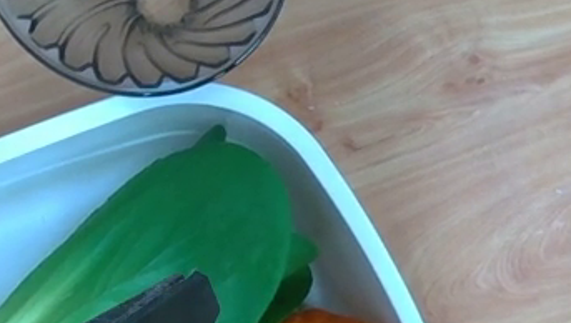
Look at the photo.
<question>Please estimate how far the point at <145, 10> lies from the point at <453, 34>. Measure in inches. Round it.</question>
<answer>6 in</answer>
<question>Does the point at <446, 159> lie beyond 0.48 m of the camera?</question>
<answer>no</answer>
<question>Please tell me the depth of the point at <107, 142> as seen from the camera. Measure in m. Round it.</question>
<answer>0.32 m</answer>
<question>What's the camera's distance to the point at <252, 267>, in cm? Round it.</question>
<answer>28 cm</answer>
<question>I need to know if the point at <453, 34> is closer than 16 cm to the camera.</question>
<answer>no</answer>
